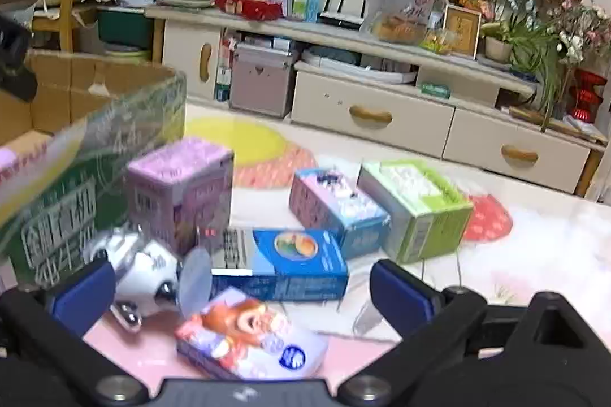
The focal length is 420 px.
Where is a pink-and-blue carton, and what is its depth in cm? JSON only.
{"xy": [337, 210], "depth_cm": 30.2}
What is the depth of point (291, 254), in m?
0.270
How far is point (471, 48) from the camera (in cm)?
123.0
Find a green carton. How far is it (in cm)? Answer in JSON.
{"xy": [416, 210], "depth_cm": 28.7}
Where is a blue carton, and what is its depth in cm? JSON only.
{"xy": [286, 267], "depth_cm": 25.9}
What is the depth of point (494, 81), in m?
1.134
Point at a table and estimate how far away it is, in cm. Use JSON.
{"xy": [586, 278], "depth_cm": 28.6}
